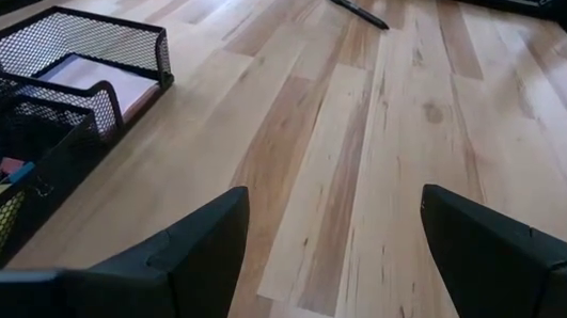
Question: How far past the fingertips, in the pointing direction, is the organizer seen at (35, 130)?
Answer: 13.1 centimeters.

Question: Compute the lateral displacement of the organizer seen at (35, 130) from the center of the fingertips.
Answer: Left 20.3 centimeters.

